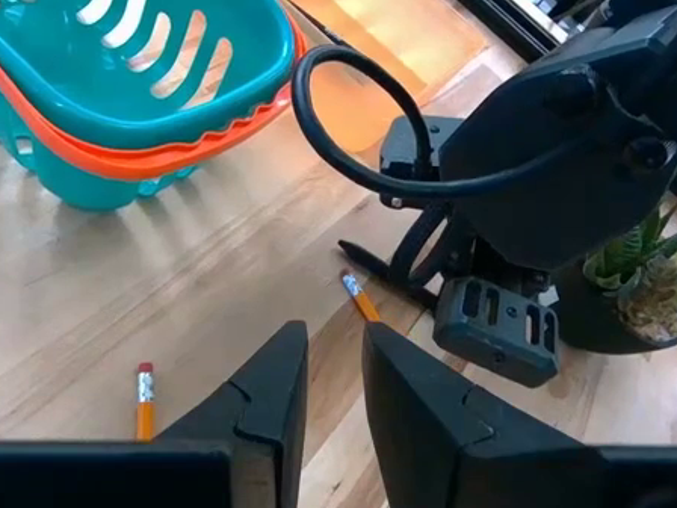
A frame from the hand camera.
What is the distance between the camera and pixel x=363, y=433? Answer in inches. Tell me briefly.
Pixel x=363, y=433 is at a depth of 11 in.
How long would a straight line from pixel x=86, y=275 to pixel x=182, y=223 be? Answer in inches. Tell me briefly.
Straight-line distance, pixel x=86, y=275 to pixel x=182, y=223: 3 in.
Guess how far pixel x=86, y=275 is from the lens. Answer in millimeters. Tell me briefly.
Pixel x=86, y=275 sits 253 mm from the camera.
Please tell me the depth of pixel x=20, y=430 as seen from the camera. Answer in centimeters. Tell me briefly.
In camera coordinates, pixel x=20, y=430 has a depth of 20 cm.
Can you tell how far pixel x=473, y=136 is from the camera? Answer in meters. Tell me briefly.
Relative to the camera, pixel x=473, y=136 sits at a depth of 0.18 m.
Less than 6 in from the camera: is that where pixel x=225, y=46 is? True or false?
False.
